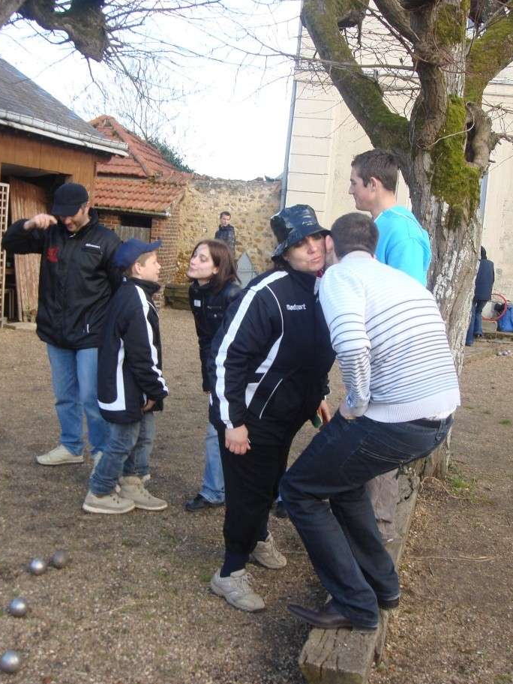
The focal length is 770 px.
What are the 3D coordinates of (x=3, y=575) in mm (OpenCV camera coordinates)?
(-1238, 1142, 3768)

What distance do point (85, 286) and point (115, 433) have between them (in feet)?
3.73

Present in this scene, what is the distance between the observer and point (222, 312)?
14.7 ft

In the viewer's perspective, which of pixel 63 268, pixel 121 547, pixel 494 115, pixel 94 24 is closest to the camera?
pixel 121 547

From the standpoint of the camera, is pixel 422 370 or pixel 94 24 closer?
pixel 422 370

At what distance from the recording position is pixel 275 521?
15.6 feet

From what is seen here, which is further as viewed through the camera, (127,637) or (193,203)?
(193,203)

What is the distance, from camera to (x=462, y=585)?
4.03 meters

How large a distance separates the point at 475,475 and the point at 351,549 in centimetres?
309

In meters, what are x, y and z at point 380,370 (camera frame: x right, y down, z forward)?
(0.46, 0.11, 2.86)

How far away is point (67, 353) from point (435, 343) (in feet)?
9.69

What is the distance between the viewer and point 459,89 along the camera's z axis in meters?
5.30

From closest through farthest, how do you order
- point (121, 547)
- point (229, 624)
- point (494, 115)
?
point (229, 624) < point (121, 547) < point (494, 115)

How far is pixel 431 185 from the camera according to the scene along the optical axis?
5.27 m

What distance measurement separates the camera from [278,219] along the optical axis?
3398 millimetres

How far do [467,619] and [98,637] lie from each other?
5.66 ft

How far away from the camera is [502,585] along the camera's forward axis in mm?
4055

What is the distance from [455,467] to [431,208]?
6.95 ft

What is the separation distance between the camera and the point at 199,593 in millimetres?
3737

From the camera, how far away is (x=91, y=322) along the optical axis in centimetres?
501

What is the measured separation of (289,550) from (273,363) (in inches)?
57.4

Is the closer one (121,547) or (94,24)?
(121,547)

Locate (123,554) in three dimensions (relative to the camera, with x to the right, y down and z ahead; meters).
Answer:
(-0.71, 1.13, 4.10)
